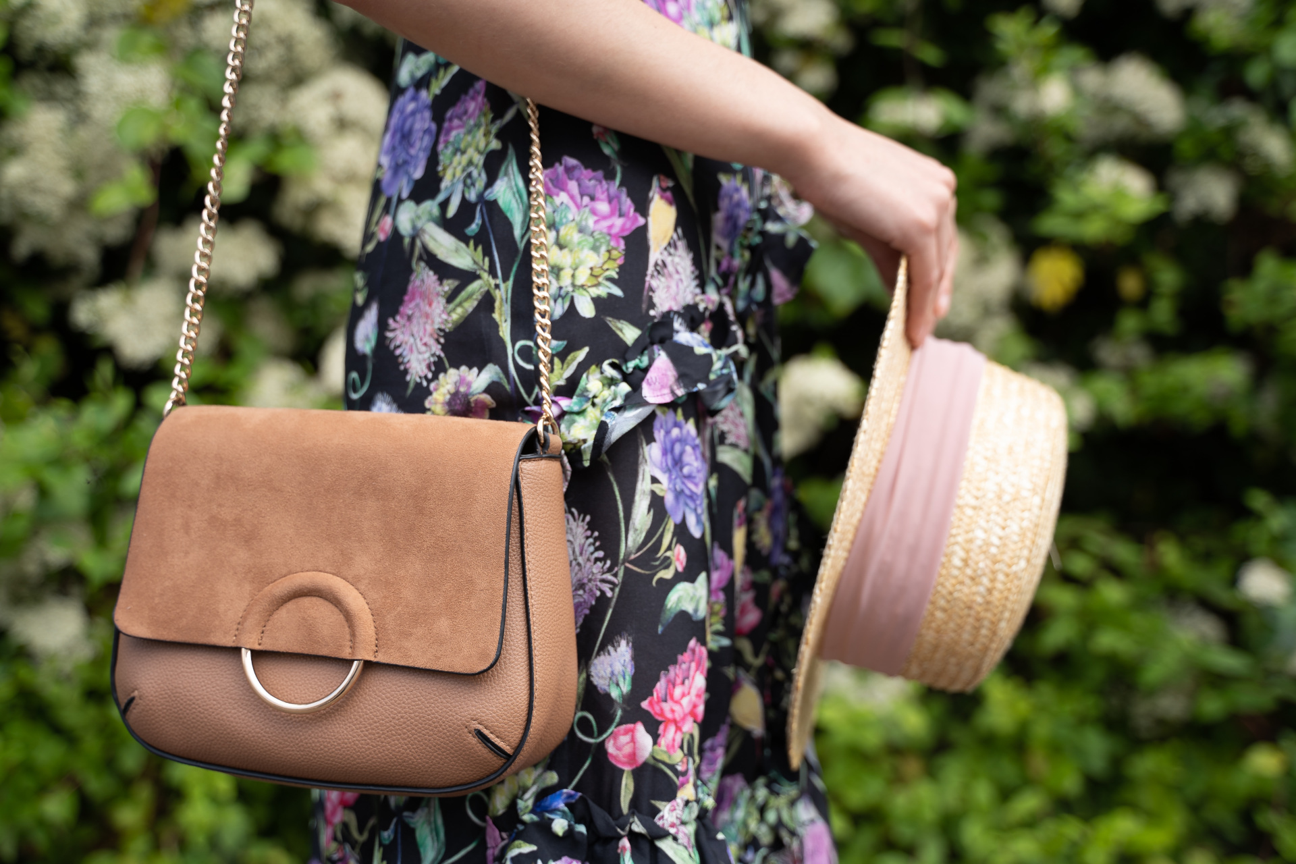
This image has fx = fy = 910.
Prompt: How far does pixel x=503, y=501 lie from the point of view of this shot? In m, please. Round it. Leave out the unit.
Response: 0.40

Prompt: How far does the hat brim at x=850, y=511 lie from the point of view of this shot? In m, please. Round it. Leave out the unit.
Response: 0.53

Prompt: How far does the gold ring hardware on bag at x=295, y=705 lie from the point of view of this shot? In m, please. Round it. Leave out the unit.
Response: 0.41

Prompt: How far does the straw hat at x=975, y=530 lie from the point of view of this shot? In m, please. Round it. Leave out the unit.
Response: 0.56

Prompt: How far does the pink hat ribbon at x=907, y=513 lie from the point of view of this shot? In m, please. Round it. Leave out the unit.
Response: 0.56

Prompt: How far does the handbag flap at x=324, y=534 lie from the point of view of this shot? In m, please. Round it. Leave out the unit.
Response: 0.42

